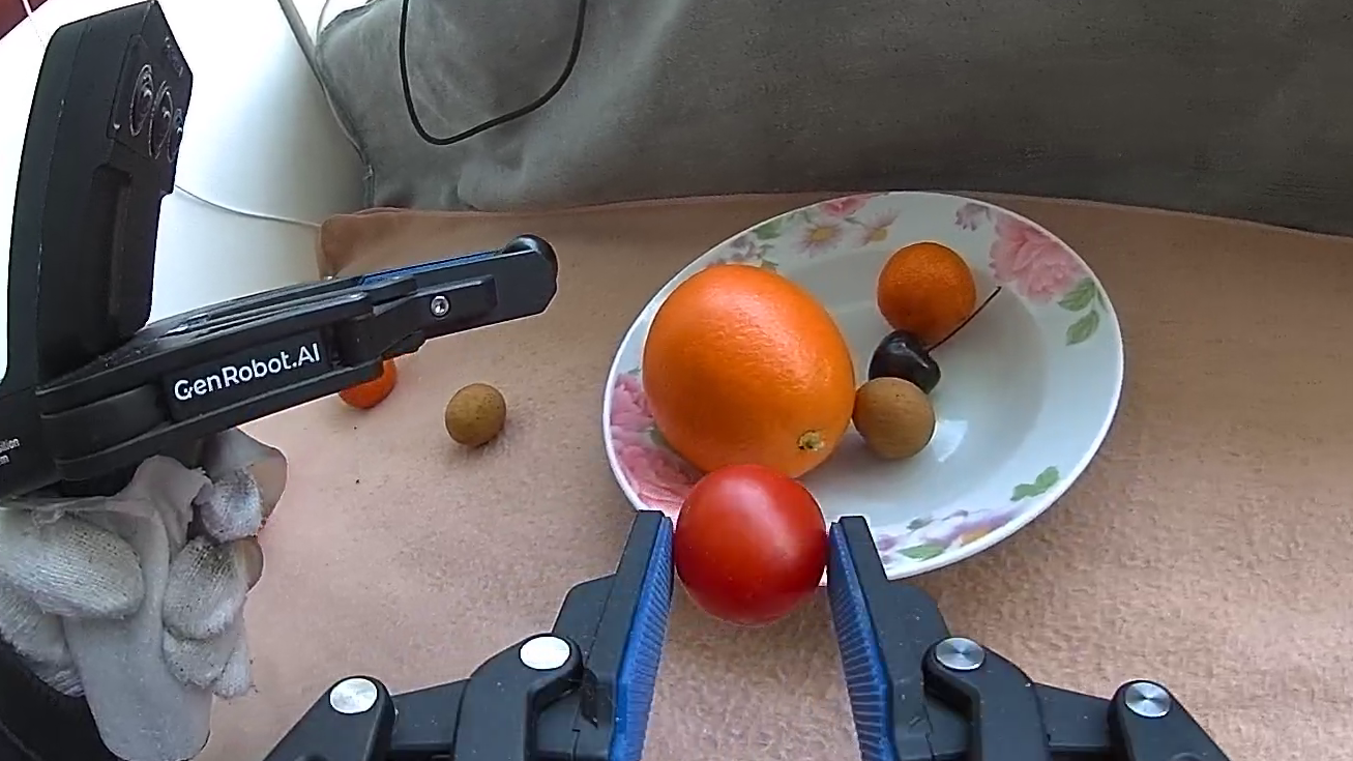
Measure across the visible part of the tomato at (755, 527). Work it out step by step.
True size: about 2.9 cm
Endpoints: (729, 620), (772, 470)
Size in pixels = sqrt((772 - 729)^2 + (620 - 470)^2) = 156 px
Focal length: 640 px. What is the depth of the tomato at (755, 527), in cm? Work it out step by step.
Distance = focal length * true size / size in pixels = 640 * 2.9 / 156 = 11.9 cm
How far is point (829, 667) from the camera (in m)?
0.165
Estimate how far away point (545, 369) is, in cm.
29.9
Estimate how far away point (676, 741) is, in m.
0.158
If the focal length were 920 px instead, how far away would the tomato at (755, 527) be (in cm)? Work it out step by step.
Distance = focal length * true size / size in pixels = 920 * 2.9 / 156 = 17.1 cm
